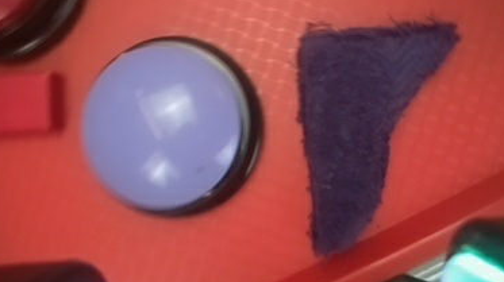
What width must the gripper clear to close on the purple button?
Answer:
Maybe 7.8 centimeters.
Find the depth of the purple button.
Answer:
The purple button sits about 19.2 centimeters away.
